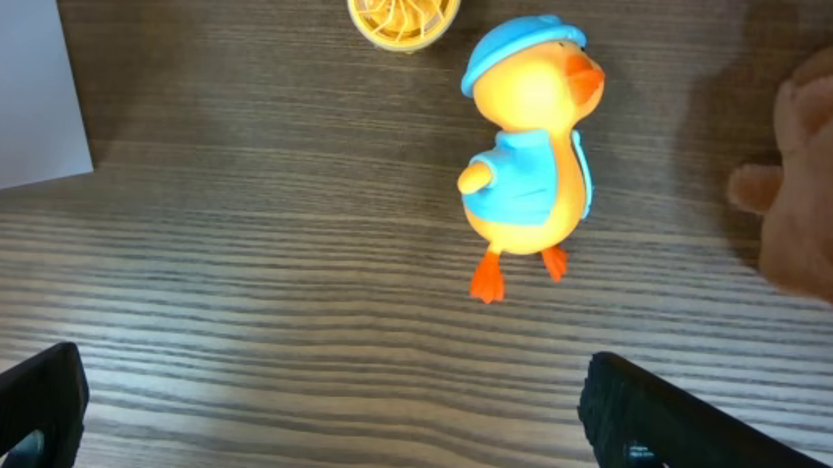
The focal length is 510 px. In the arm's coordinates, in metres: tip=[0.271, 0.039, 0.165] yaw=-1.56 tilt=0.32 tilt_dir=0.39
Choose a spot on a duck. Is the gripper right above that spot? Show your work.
Duck: pixel (531, 83)
Where the gripper would land: (385, 203)
Gap right in the picture: about 0.060 m
Gap up in the picture: about 0.060 m
Picture right, in the arm's axes = (cos(yaw), sin(yaw)) = (cos(-1.56), sin(-1.56)) = (0.011, -1.000)
Picture up, in the arm's axes = (-sin(yaw), cos(yaw)) = (1.000, 0.011)
Move = gap right * picture right + gap up * picture up = 0.060 * (0.011, -1.000) + 0.060 * (1.000, 0.011) = (0.061, -0.059) m
New position = tip + move = (0.271, 0.039) + (0.061, -0.059) = (0.332, -0.020) m
Distance to move = sqrt(0.061^2 + (-0.059)^2) = 0.085 m
Lined up (within 0.02 m)? 0.085 >= 0.02, so no
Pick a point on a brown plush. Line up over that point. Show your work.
Brown plush: pixel (799, 192)
Where the gripper would land: (385, 203)
Gap right in the picture: about 0.170 m
Gap up in the picture: about 0.017 m
Picture right, in the arm's axes = (cos(yaw), sin(yaw)) = (cos(-1.56), sin(-1.56)) = (0.011, -1.000)
Picture up, in the arm's axes = (-sin(yaw), cos(yaw)) = (1.000, 0.011)
Move = gap right * picture right + gap up * picture up = 0.170 * (0.011, -1.000) + 0.017 * (1.000, 0.011) = (0.019, -0.170) m
New position = tip + move = (0.271, 0.039) + (0.019, -0.170) = (0.290, -0.131) m
Distance to move = sqrt(0.019^2 + (-0.170)^2) = 0.171 m
Lined up before moving (within 0.02 m)? 0.171 >= 0.02, so no
